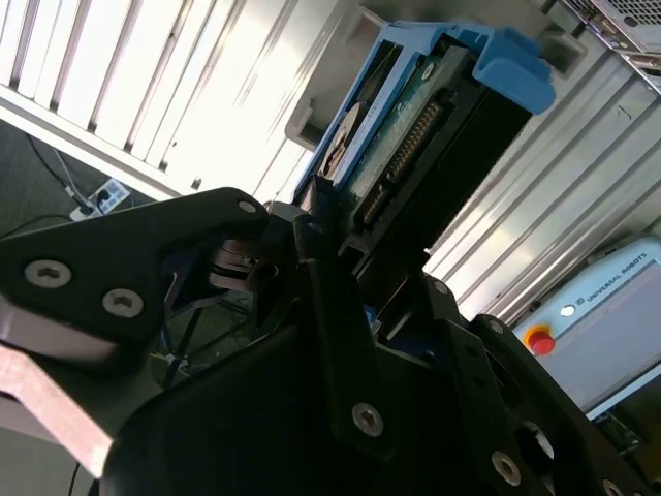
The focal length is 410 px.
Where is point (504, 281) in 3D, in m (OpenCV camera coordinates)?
(0.226, 0.046, 0.526)

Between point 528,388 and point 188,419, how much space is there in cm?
8.3

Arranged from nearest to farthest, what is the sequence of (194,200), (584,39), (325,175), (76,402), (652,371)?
(76,402), (194,200), (325,175), (584,39), (652,371)

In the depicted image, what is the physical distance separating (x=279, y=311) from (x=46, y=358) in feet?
0.161

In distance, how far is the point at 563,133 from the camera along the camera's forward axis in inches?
16.99

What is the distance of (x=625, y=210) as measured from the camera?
1.560ft

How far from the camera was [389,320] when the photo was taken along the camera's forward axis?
0.127 metres

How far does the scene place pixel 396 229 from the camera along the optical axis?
116 mm

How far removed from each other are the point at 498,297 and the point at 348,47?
0.362m

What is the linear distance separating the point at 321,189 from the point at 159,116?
0.346 metres

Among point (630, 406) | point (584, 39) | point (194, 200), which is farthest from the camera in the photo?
point (630, 406)

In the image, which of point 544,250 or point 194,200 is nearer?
point 194,200

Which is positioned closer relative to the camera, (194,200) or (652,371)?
(194,200)

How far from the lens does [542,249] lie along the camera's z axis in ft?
1.646

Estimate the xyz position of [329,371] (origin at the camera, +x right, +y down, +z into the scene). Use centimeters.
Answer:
(0.0, 2.1, 7.0)

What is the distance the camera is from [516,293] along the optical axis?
1.755 ft

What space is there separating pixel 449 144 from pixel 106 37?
1.353 ft

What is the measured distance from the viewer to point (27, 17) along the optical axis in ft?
1.248

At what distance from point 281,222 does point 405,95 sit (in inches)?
2.33

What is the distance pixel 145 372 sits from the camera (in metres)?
0.070

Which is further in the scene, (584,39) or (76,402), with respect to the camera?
(584,39)

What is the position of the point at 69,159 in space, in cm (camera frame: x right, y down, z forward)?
(-83.1, -27.8, 130.2)

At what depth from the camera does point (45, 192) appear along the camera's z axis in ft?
4.450
